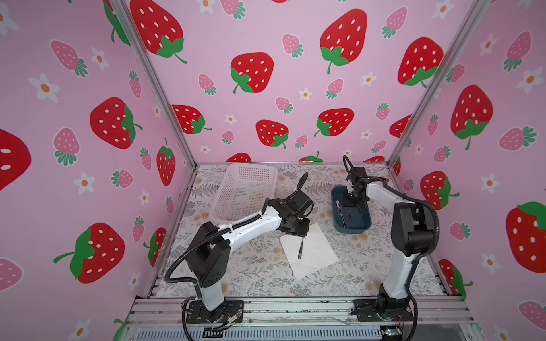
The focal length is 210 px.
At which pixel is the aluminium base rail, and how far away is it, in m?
(264, 318), 0.744 m
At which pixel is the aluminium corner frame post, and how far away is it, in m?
(190, 148), 1.194 m
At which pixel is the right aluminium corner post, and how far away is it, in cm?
(419, 123), 103.6 cm
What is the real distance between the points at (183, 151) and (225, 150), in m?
0.228
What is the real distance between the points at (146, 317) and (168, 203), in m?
0.479
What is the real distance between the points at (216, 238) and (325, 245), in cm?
56.5
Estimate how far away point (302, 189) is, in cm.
112.5
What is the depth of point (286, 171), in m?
1.207
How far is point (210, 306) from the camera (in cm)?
61.2
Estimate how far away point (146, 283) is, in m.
0.858
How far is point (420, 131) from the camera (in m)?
1.041
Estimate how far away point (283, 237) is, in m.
0.934
